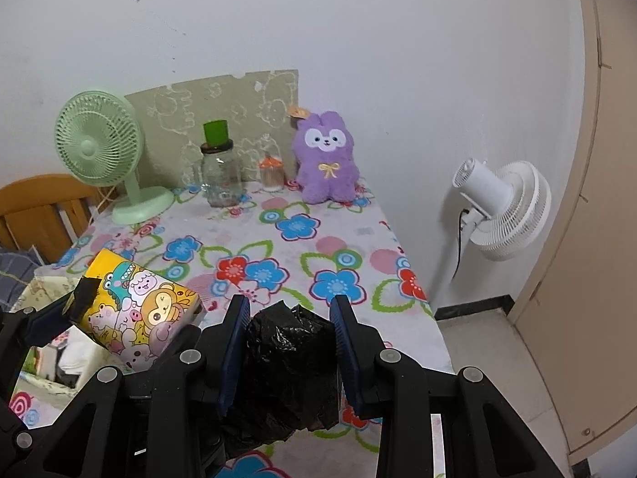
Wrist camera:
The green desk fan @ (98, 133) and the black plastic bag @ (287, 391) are 55 centimeters apart.
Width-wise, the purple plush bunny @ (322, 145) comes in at 12 centimeters.
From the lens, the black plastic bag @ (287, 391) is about 9 centimeters away.
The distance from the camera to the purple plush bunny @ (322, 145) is 58 centimeters.
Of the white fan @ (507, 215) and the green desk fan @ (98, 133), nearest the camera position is the green desk fan.
